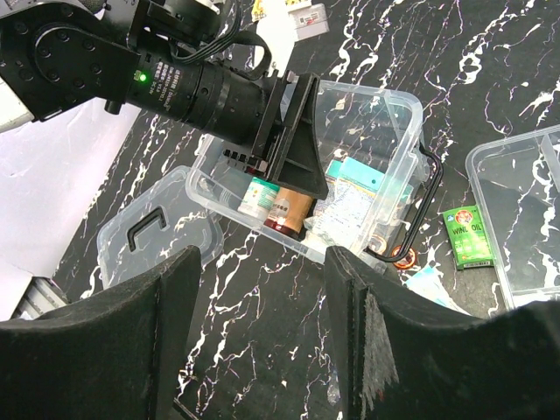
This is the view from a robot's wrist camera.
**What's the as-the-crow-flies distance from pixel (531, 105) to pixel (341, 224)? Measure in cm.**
23.7cm

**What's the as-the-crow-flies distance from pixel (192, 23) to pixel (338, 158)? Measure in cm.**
25.6cm

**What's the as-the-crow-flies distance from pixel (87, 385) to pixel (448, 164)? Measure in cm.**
39.7cm

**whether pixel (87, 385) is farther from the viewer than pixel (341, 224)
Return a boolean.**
false

